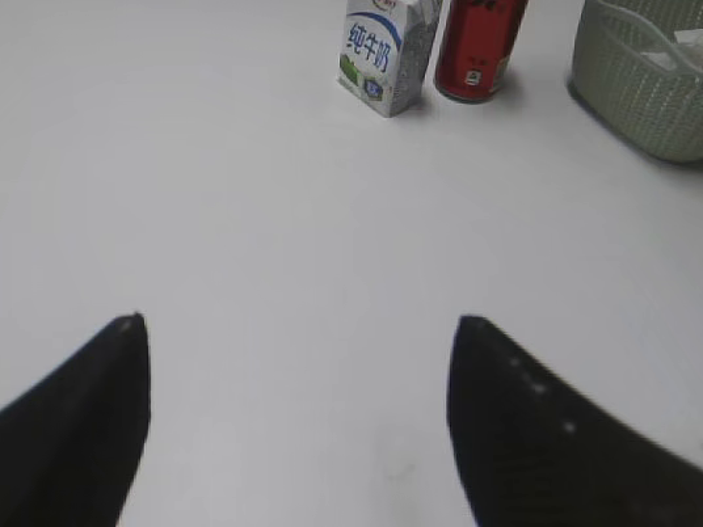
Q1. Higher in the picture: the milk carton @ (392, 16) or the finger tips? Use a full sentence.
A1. The milk carton @ (392, 16) is higher in the picture.

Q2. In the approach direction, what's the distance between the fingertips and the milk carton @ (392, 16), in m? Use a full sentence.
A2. In the pointing direction, the distance still to close between the jaws and the milk carton @ (392, 16) is 0.363 meters.

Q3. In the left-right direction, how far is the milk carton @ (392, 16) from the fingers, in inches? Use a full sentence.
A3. The TCP must translate sideways to align with the milk carton @ (392, 16), by 2.8 inches to the right.

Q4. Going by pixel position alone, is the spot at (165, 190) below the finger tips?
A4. No.

